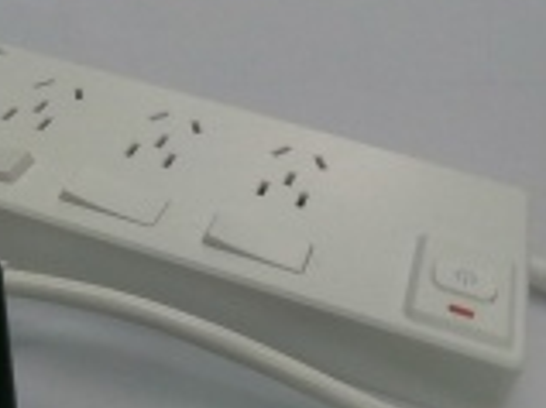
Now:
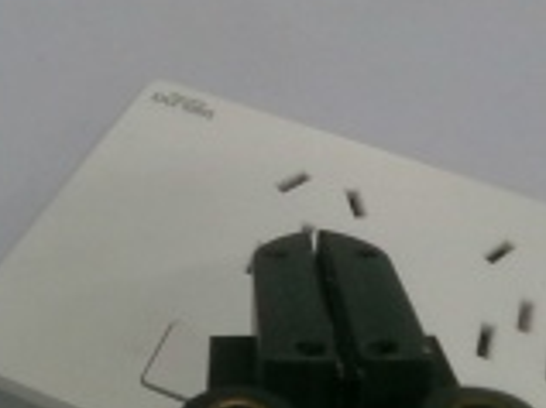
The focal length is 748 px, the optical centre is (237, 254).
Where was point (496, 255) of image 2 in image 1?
[156, 117]
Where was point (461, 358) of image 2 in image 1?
[116, 156]
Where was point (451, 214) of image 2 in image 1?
[137, 100]
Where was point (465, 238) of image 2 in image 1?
[140, 109]
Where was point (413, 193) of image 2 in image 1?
[117, 90]
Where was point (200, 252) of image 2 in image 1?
out of view
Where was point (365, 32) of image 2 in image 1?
[146, 35]
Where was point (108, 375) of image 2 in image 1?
out of view
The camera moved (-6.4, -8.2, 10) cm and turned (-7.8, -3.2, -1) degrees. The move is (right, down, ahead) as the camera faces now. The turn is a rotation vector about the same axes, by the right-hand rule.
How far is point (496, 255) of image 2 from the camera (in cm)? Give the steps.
Same point in image 1: (156, 117)
Lens distortion: small
With the camera's turn undone = (156, 117) rotated by (7.8, 3.2, 1) degrees = (199, 8)
Disparity in x = 199 - 496 = -297 px
Pixels from centre = 199 - 237 = -38 px
Depth = (focal length * move right - pixels from centre * move ahead) / disparity = (748 * (-6.4) - (-38) * 10) / (-297) = (-4787.2 - (-380)) / (-297) = -4407.2 / (-297) = 14.8 cm
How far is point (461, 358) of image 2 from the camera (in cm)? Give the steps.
Same point in image 1: (116, 156)
Lens distortion: small
With the camera's turn undone = (116, 156) rotated by (7.8, 3.2, 1) degrees = (158, 49)
Disparity in y = 49 - 358 = -309 px
Pixels from centre = 49 - 254 = -205 px
Depth = (focal length * move down - pixels from centre * move ahead) / disparity = (748 * (-8.2) - (-205) * 10) / (-309) = (-6133.6 - (-2050)) / (-309) = -4083.6 / (-309) = 13.2 cm
